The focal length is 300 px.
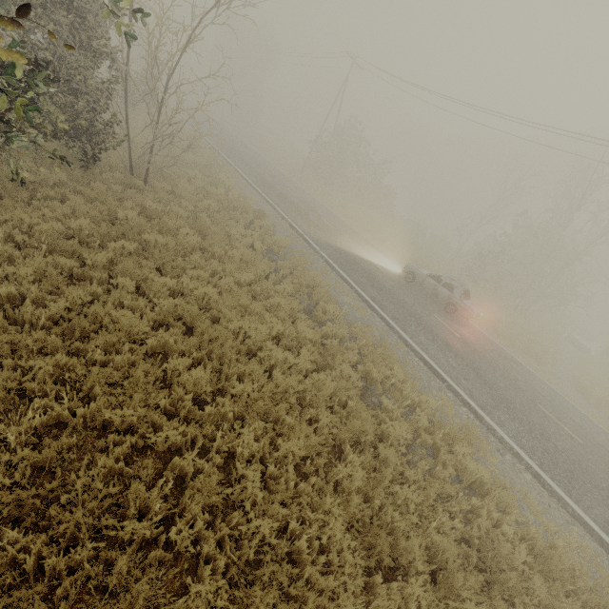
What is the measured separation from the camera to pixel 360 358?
27.0 feet

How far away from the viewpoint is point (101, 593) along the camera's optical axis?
316cm

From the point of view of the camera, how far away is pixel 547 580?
5066 millimetres

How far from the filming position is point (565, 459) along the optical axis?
8617mm

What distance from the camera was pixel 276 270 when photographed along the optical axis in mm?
11148

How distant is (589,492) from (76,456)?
37.3 feet

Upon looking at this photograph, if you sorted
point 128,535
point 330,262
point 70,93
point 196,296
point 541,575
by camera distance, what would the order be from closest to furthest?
point 128,535
point 541,575
point 196,296
point 70,93
point 330,262

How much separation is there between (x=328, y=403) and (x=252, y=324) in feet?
8.01

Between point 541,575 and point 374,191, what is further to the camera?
point 374,191

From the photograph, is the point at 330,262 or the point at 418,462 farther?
the point at 330,262

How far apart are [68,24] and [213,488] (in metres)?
11.9

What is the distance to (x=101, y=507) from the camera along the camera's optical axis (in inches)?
142

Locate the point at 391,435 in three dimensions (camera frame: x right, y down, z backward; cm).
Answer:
(182, 273, -636)

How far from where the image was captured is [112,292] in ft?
20.3

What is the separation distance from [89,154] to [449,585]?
15.1m

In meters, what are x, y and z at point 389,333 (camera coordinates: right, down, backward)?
(3.03, 1.03, -10.83)

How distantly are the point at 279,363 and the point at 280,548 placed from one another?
132 inches

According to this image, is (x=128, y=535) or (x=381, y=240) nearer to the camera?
(x=128, y=535)

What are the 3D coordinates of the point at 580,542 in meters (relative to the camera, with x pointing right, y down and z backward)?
(5.82, 5.01, -6.41)

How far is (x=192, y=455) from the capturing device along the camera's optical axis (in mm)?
4332

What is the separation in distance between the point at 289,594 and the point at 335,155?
3500cm

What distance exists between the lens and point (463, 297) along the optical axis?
49.9ft

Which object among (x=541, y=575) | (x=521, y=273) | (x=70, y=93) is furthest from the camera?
(x=521, y=273)
